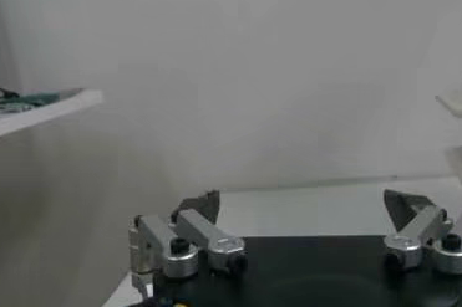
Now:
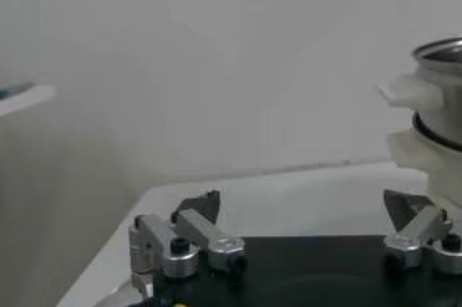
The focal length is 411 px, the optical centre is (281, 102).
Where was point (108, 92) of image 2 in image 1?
[154, 98]
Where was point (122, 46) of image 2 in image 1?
[168, 53]
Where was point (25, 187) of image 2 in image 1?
[72, 189]
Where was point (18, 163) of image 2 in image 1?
[66, 166]
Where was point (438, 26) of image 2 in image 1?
out of view
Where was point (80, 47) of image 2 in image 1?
[128, 54]
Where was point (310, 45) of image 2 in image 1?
[358, 53]
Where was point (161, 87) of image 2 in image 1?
[205, 94]
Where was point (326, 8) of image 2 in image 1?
[376, 14]
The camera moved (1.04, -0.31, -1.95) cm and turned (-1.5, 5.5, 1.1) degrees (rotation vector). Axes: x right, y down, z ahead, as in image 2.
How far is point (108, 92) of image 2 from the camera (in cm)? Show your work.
In image 1: (154, 98)
Lens distortion: small
Without the rotation = (154, 98) rotated by (1.5, -5.5, -1.1) degrees = (109, 90)
Shift in y = 90 - 92 = -2 px, too small to triangulate
Depth ~ 72.2 cm
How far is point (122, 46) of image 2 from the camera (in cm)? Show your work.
In image 1: (168, 53)
Lens distortion: small
Without the rotation = (168, 53) rotated by (1.5, -5.5, -1.1) degrees = (123, 43)
Shift in y = 43 - 46 = -3 px, too small to triangulate
Depth ~ 70.4 cm
